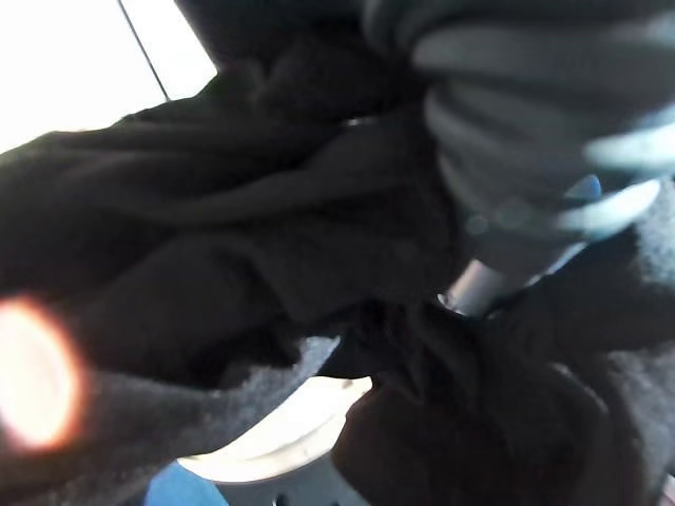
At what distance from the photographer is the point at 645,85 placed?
3.8 cm

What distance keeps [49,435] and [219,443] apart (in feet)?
0.118

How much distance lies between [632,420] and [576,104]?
7.5 cm

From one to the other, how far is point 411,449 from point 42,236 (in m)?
0.128

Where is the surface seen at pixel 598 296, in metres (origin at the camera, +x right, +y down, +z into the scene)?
(0.062, 0.006, 0.080)

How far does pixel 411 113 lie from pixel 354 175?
0.020 m

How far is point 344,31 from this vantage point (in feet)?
0.216

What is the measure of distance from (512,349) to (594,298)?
0.076 feet

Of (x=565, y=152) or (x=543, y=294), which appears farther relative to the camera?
(x=543, y=294)

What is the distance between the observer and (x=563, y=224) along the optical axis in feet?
0.200

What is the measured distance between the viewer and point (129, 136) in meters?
0.083

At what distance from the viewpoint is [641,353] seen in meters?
0.081

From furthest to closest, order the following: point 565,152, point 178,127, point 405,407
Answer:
point 405,407, point 178,127, point 565,152

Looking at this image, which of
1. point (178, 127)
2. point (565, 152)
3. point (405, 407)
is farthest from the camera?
point (405, 407)

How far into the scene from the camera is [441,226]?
0.082 meters

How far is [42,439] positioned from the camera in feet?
0.202

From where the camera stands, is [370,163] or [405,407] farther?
[405,407]

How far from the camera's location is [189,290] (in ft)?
0.307

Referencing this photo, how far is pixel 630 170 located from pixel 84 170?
0.120 metres

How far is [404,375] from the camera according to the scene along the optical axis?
115mm

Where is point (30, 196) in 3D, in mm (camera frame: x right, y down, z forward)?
(-71, -17, 74)

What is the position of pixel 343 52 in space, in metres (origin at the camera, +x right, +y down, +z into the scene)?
(0.000, -0.047, 0.070)

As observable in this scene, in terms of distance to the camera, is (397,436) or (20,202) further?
(397,436)
